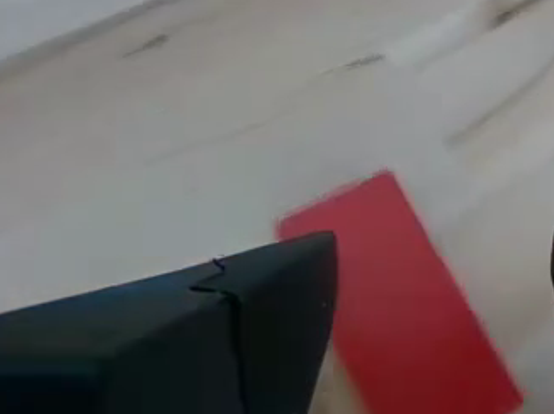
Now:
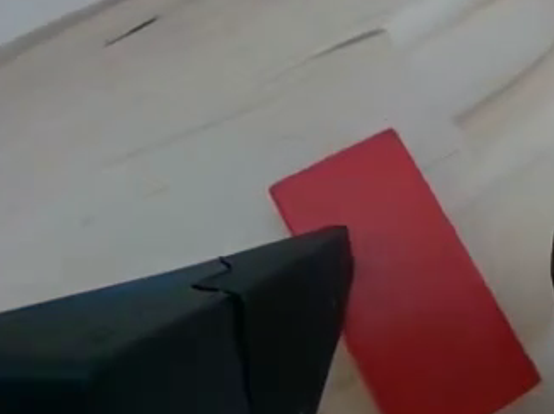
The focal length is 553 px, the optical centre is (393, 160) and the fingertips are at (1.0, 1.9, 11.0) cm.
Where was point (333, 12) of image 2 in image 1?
[338, 43]
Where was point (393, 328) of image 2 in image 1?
[384, 342]
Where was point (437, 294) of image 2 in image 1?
[423, 314]
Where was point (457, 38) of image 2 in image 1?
[450, 67]
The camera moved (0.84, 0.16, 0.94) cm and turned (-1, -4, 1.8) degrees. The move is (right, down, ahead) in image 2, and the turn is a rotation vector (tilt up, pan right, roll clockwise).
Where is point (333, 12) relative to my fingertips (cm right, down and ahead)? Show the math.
Same point in image 1: (338, 43)
Lens distortion: small
With the camera's turn undone = (338, 43) rotated by (1, 4, -1.8) degrees = (373, 35)
Disparity in x = 373 − 333 = 40 px
Pixels from centre = 373 − 393 = -20 px
Depth = (focal length × move right − pixels from centre × move ahead) / disparity = (553 × 0.84 − (-20) × 0.94) / 40 = (464.52 − (-18.8)) / 40 = 483.32 / 40 = 12.1 cm
Right of the camera = (x − centre x) × depth / focal length = (333 − 393) × 12.1 / 553 = -1.3 cm
Down from the camera = (y − centre y) × depth / focal length = (12 − 160) × 12.1 / 553 = -3.2 cm
From the fingertips = (right, down, depth) − fingertips = (-1.3, -3.2, 12.1) − (1.0, 1.9, 11.0) = (-2.3, -5.1, 1.1) cm
Between the fingers? no
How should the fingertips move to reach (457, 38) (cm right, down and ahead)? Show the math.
Same point in image 1: (450, 67)
Lens distortion: small
With the camera's turn undone = (450, 67) rotated by (1, 4, -1.8) degrees = (486, 54)
Disparity in x = 486 − 457 = 29 px
Pixels from centre = 486 − 393 = 93 px
Depth = (focal length × move right − pixels from centre × move ahead) / disparity = (553 × 0.84 − 93 × 0.94) / 29 = (464.52 − 87.42) / 29 = 377.1 / 29 = 13.0 cm
Right of the camera = (x − centre x) × depth / focal length = (457 − 393) × 13.0 / 553 = 1.5 cm
Down from the camera = (y − centre y) × depth / focal length = (38 − 160) × 13.0 / 553 = -2.9 cm
From the fingertips = (right, down, depth) − fingertips = (1.5, -2.9, 13.0) − (1.0, 1.9, 11.0) = (0.5, -4.8, 2.0) cm
Between the fingers? no
